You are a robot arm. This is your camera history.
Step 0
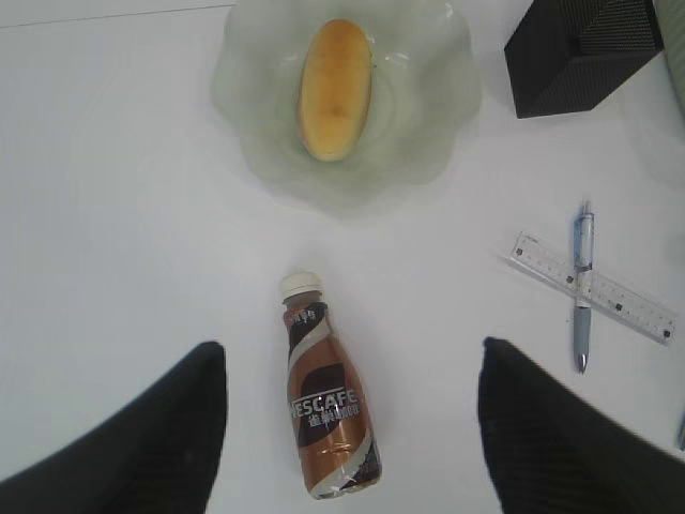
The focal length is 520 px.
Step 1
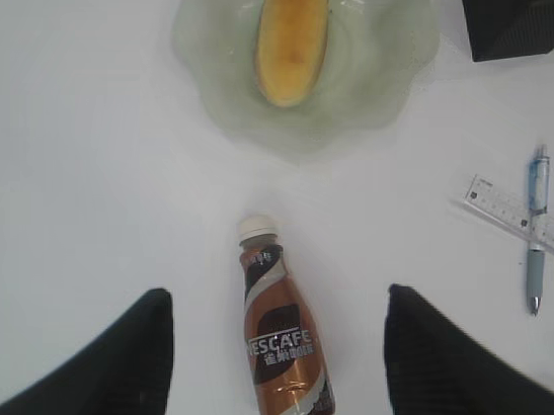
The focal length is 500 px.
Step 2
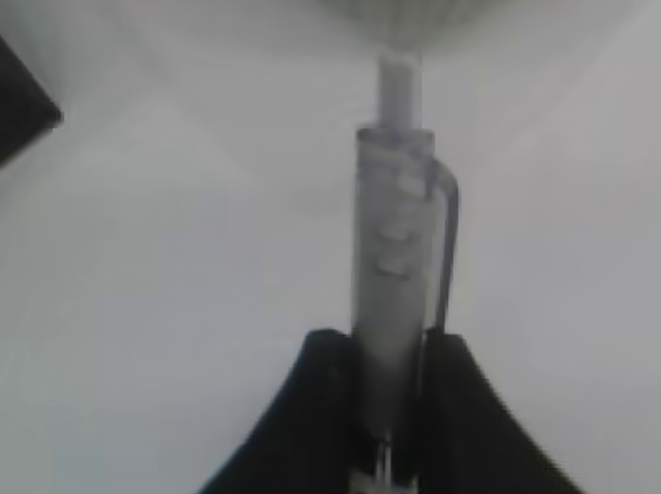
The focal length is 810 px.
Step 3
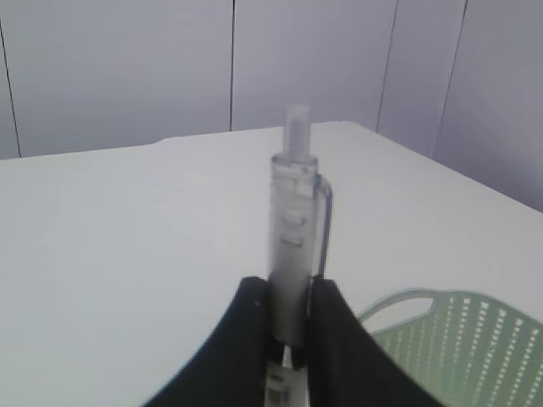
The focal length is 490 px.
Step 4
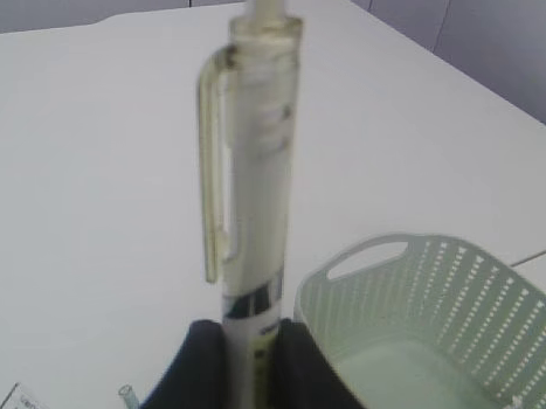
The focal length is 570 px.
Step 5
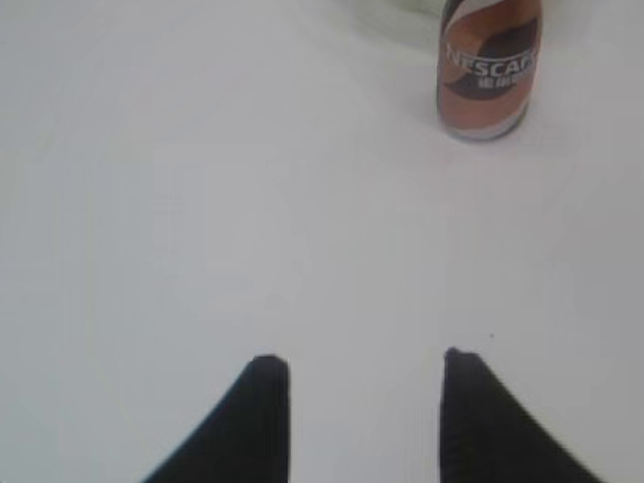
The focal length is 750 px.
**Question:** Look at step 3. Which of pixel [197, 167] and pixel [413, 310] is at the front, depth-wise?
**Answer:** pixel [413, 310]

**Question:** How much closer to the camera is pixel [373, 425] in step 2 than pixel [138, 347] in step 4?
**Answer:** 0.284 meters

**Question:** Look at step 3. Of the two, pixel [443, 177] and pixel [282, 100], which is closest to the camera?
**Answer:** pixel [443, 177]

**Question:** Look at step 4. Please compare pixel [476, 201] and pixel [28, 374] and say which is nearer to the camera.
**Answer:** pixel [28, 374]

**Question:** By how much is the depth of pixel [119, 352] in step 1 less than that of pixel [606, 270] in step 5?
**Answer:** 0.316 meters

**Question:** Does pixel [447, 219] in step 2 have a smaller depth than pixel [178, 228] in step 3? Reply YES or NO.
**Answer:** YES

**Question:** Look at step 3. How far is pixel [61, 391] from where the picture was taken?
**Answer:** roughly 0.364 meters

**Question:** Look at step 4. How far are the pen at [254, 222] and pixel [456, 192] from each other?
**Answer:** roughly 0.542 meters

